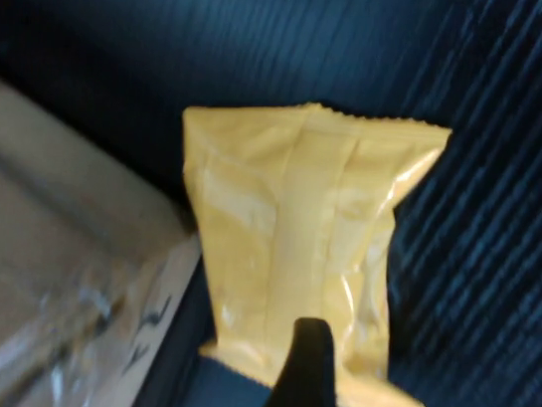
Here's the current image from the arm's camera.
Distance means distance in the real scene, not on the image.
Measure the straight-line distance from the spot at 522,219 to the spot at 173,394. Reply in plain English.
The vector from the spot at 522,219 to the spot at 173,394 has a length of 12.7 cm.
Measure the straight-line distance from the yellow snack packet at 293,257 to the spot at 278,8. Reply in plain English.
The vector from the yellow snack packet at 293,257 to the spot at 278,8 has a length of 6.3 cm.
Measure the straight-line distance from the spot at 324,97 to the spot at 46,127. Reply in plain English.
The vector from the spot at 324,97 to the spot at 46,127 has a length of 8.6 cm.
